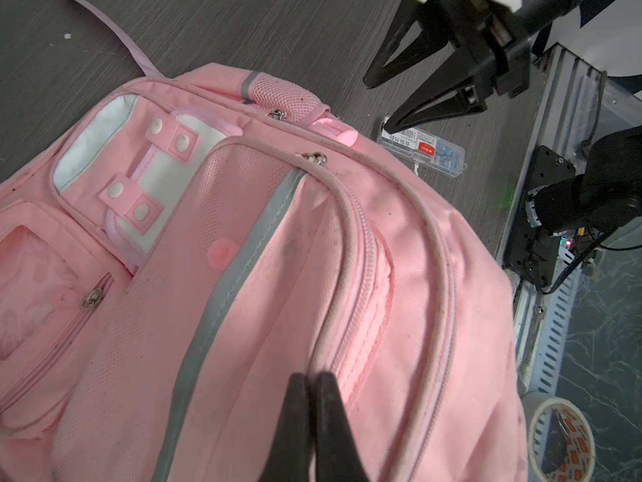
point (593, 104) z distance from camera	0.51 m.
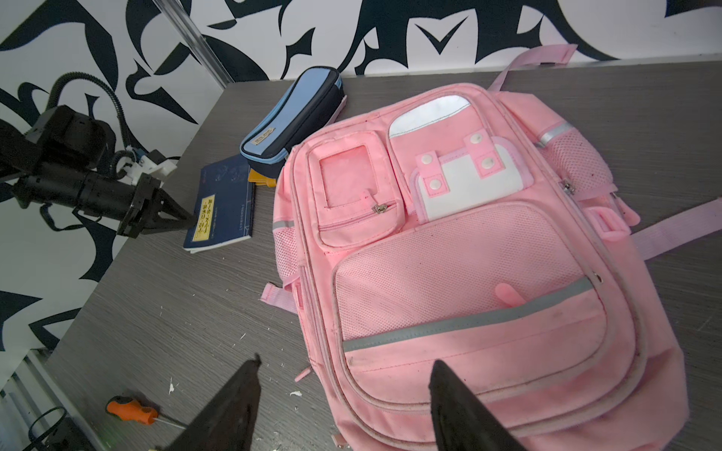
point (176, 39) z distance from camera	0.62 m.
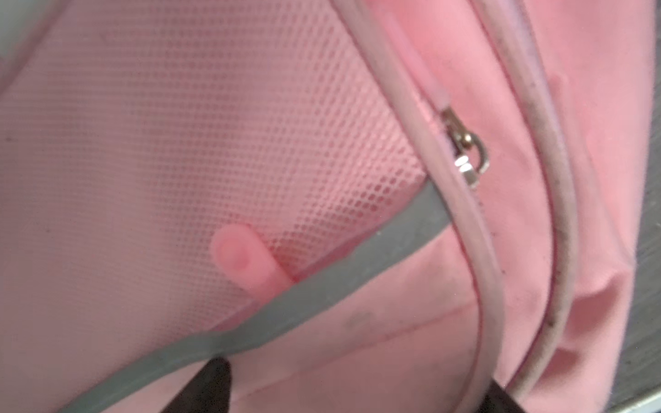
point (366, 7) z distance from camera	0.06 m.
